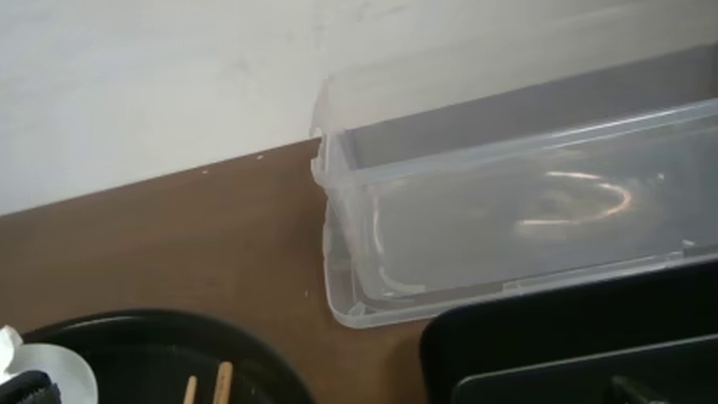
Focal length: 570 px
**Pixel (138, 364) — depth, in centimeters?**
36 cm

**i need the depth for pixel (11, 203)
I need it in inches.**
25 in

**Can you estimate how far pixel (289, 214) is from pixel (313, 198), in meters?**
0.03 m

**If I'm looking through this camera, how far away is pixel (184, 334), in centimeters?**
37 cm

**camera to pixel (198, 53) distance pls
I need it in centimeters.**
57 cm

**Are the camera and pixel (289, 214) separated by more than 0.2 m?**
yes

